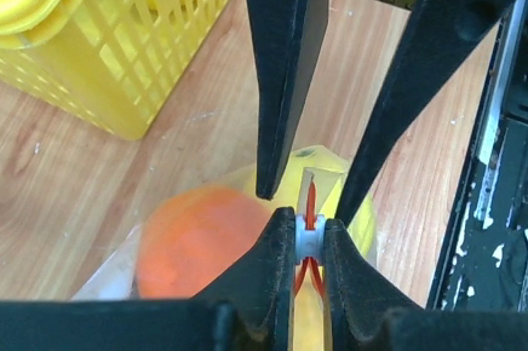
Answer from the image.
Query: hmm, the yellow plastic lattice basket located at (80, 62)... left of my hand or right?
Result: Left.
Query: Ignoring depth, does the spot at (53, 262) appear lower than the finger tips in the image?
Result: Yes.
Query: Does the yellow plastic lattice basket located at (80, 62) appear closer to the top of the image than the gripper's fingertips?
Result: Yes.
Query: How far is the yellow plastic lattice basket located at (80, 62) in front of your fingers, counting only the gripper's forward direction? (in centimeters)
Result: Around 11.5 centimeters to go.
